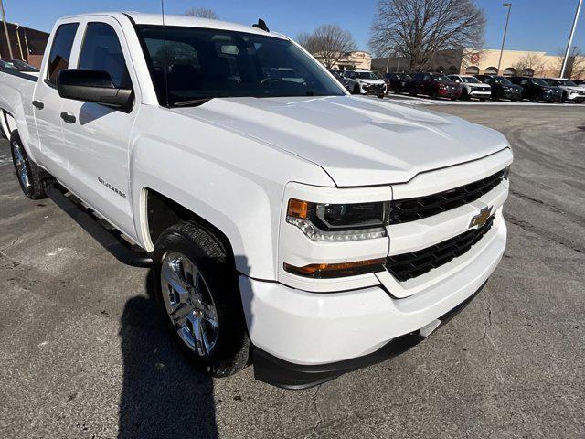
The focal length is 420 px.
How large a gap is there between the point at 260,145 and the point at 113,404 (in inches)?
59.1

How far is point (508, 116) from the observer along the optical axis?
17.3 m

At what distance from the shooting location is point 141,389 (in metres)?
2.21

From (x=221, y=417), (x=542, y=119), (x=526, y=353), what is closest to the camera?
(x=221, y=417)

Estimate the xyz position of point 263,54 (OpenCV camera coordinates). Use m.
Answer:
(-0.23, -1.33, 3.38)

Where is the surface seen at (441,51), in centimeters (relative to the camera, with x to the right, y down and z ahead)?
(1897, -2129, 5303)

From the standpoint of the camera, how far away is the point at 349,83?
428cm

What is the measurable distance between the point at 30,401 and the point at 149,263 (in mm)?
909

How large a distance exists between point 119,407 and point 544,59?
271 ft

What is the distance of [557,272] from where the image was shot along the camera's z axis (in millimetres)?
3688

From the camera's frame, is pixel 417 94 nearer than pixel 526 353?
No

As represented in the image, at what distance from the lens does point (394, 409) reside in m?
2.14

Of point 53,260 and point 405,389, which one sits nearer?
point 405,389

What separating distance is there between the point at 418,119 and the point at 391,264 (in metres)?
1.16

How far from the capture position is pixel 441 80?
2688 cm

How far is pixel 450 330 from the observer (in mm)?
2793

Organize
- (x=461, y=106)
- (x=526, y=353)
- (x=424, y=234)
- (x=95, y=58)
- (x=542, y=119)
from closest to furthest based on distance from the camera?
(x=424, y=234)
(x=526, y=353)
(x=95, y=58)
(x=542, y=119)
(x=461, y=106)

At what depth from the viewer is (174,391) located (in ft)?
7.24

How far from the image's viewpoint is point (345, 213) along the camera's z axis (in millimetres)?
1613

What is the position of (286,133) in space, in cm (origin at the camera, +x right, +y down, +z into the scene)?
(-3, -40, 194)

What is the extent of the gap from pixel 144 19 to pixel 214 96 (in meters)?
0.76

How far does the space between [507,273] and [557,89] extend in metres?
30.9

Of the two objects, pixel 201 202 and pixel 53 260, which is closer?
pixel 201 202
